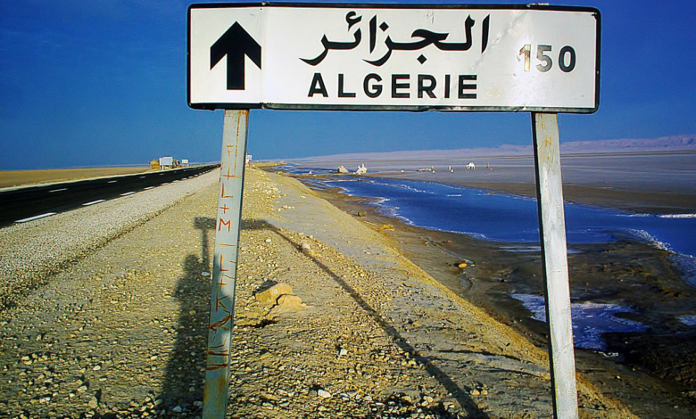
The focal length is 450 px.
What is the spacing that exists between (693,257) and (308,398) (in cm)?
1082

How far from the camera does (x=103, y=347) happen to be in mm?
3551

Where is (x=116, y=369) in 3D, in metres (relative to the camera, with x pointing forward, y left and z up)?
(3.20, 1.66, -1.15)

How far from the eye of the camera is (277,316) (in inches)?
172

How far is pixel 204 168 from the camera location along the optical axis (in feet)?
216

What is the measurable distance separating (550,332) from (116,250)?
6.79 meters

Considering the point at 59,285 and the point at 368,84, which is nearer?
the point at 368,84

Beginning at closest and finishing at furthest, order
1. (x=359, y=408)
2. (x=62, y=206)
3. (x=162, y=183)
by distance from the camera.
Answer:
(x=359, y=408), (x=62, y=206), (x=162, y=183)

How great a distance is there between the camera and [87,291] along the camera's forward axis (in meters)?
4.98

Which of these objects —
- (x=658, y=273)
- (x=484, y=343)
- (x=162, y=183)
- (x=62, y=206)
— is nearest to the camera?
(x=484, y=343)

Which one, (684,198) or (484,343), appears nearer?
(484,343)

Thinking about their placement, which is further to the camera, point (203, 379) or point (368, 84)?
point (203, 379)

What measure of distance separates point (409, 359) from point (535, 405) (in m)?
0.99

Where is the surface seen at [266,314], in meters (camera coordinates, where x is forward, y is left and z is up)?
(4.39, 0.80, -1.03)

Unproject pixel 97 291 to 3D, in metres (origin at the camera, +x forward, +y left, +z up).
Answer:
(4.96, 2.78, -0.91)

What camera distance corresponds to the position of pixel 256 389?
299 cm

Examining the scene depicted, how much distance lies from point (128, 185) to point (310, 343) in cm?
2376

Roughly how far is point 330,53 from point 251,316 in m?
3.04

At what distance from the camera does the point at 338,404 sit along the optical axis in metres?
2.92

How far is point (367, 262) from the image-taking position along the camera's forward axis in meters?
7.47

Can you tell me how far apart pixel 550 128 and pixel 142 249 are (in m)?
6.74

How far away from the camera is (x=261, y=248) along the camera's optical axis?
719 centimetres

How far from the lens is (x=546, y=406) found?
122 inches
